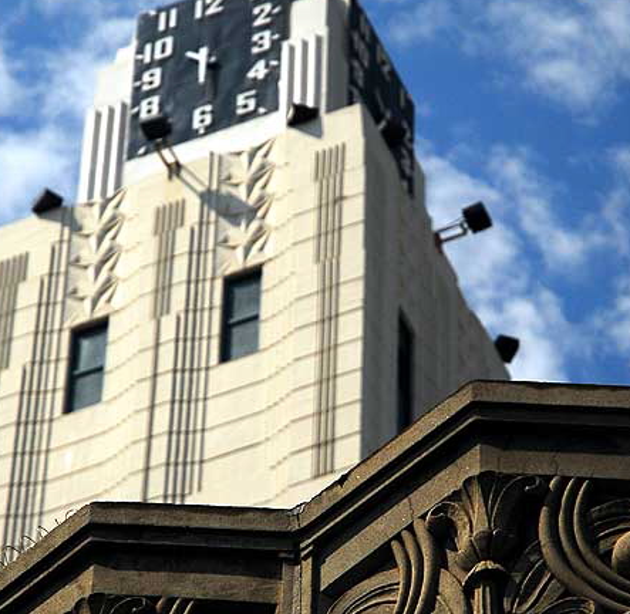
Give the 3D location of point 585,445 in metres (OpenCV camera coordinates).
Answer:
(1.47, 0.75, 14.27)

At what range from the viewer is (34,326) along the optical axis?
66036 mm

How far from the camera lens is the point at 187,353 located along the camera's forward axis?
61946 mm

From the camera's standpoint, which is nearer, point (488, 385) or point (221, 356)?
point (488, 385)

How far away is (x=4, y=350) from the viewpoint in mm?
66354

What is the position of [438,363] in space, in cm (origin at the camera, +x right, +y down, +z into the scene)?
(304, 138, 6455)

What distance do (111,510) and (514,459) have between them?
2288 mm

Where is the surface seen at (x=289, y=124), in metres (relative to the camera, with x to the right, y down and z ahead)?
(-0.63, -4.49, 64.43)

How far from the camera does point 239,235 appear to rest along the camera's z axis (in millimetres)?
63657

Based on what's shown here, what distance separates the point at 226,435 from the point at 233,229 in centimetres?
632

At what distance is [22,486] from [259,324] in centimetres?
707

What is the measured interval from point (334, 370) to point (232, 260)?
5762mm

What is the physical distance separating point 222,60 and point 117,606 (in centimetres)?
5498

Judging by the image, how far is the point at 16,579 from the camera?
14.9 m

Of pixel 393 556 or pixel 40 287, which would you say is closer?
pixel 393 556

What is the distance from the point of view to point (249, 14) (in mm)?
69249

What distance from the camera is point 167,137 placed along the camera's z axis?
67.3 meters

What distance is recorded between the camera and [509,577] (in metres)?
13.9

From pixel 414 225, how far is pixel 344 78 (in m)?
4.50

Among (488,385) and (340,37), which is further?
(340,37)

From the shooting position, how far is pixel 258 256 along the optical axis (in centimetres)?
6298
